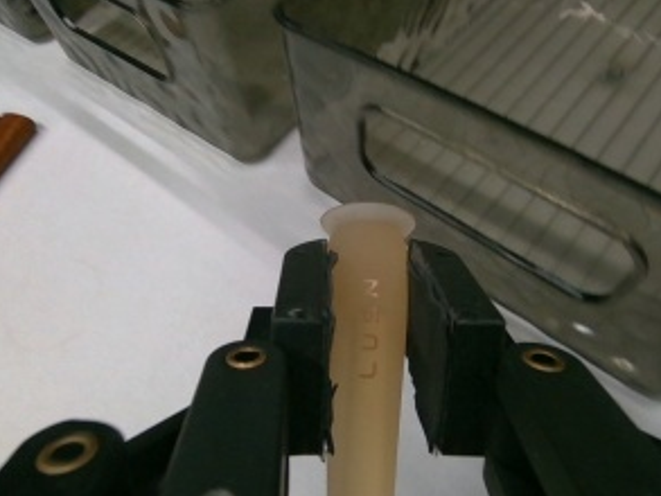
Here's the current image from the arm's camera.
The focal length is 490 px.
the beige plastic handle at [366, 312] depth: 8.1 centimeters
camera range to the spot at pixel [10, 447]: 16.2 centimeters
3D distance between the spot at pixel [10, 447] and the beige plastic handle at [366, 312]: 15.2 centimeters
